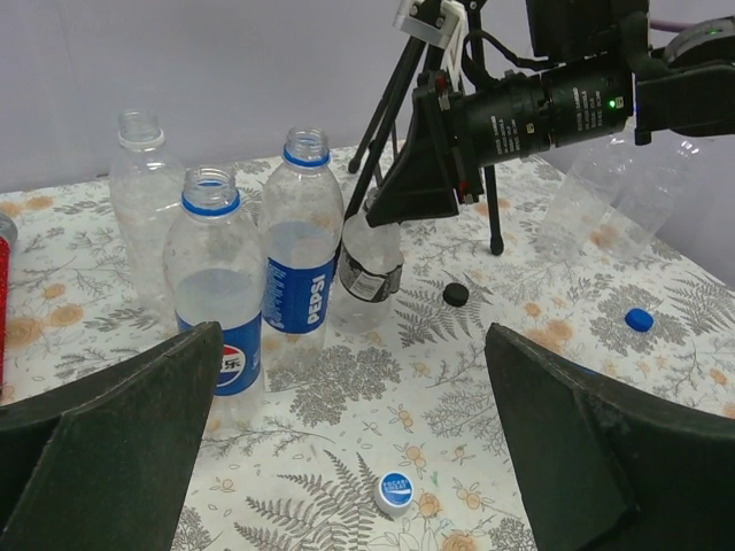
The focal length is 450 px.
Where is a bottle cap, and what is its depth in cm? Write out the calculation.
Location: (394, 490)
Edge pixels: (374, 494), (412, 494)
Size in pixels = 412 − 374 = 38 px
True size ≈ 3.0 cm
Distance from the camera = focal length × true size / size in pixels = 450 × 3.0 / 38 = 35.5 cm
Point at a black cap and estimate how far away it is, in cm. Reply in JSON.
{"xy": [455, 295], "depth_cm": 53.2}
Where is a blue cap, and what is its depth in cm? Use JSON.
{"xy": [639, 320], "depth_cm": 55.1}
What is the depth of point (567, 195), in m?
0.590
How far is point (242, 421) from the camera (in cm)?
37.0
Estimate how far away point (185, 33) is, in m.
0.555
